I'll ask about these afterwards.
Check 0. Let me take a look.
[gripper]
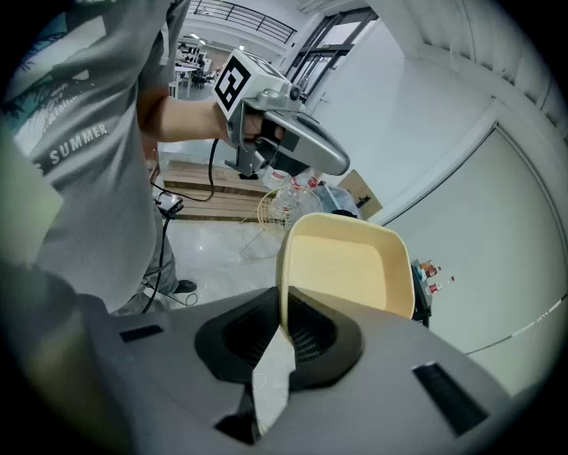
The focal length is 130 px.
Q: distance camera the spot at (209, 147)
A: Approx. 136 cm.
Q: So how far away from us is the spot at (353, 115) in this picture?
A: Approx. 132 cm.
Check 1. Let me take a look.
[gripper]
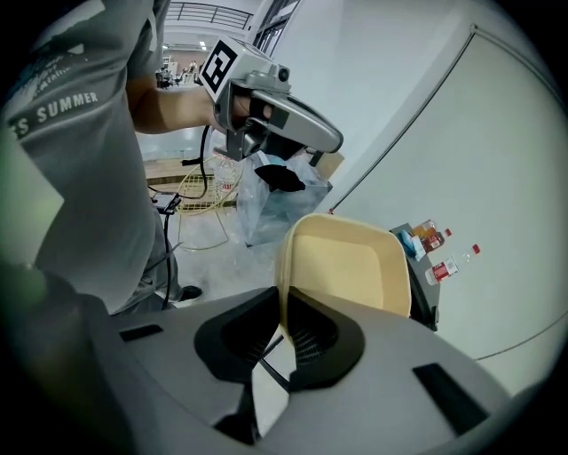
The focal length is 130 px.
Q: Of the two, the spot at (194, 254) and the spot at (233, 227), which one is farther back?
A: The spot at (233, 227).
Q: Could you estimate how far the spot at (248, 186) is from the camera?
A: Approx. 98 cm.
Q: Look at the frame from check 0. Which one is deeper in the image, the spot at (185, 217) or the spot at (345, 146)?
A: The spot at (345, 146).
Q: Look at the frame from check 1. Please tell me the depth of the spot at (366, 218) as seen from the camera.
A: Approx. 98 cm.
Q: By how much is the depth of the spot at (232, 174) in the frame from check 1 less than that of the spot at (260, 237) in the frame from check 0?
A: 38 cm.
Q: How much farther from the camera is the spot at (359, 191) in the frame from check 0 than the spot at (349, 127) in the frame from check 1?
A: 62 cm.
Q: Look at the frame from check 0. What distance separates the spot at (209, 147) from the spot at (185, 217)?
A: Approx. 91 cm.
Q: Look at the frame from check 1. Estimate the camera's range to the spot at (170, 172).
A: Approx. 110 cm.
